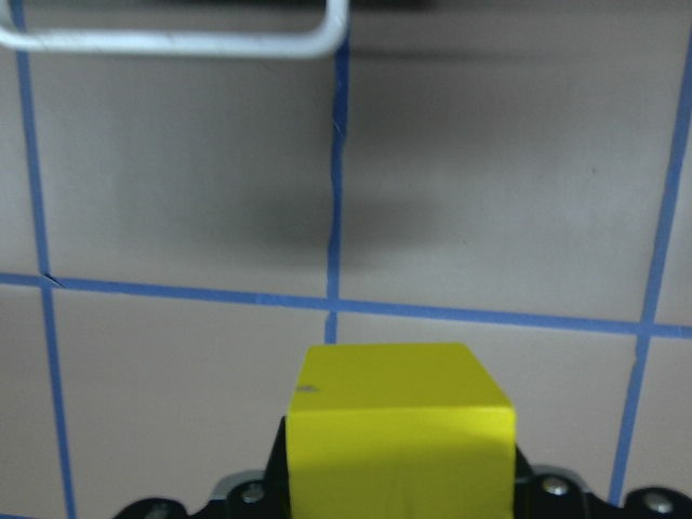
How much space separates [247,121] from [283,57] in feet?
0.173

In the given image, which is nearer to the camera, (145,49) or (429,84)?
(145,49)

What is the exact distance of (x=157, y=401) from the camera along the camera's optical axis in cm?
43.3

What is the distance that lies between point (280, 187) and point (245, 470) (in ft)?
0.822

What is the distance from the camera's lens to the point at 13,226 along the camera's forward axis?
0.410m

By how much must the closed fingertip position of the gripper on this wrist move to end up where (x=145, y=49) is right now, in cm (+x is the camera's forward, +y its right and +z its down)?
(6.1, -10.2, -15.1)

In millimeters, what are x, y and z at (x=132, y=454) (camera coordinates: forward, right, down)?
(449, -194, 173)

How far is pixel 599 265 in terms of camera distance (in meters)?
0.368

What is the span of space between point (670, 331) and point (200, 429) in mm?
386

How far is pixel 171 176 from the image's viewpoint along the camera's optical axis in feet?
1.270

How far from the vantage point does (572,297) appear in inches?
14.78

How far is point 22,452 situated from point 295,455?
1.548 ft

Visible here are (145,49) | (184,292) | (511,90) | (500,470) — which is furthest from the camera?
(184,292)

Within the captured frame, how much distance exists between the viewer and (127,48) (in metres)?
0.222

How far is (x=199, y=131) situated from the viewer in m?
0.377

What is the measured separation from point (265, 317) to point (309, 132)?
0.491ft

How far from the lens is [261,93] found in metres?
0.367

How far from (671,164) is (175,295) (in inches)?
15.08

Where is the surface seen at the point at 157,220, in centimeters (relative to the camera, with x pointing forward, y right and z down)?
(39.6, -15.1, -3.3)

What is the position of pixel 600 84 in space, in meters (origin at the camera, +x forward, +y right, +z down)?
(0.342, 0.172, -0.121)

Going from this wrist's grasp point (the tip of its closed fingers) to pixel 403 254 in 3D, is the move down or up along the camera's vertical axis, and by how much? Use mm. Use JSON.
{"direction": "up", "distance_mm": 63}

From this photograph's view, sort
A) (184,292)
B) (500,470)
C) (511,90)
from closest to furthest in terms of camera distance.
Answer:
(500,470)
(511,90)
(184,292)

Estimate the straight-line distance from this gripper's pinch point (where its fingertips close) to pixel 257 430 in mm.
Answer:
297

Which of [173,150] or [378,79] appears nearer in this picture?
[378,79]

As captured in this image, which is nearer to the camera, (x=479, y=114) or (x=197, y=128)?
(x=479, y=114)

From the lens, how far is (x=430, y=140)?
0.361m

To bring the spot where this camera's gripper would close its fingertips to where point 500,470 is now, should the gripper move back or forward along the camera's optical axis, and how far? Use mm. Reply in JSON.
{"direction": "back", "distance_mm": 46}
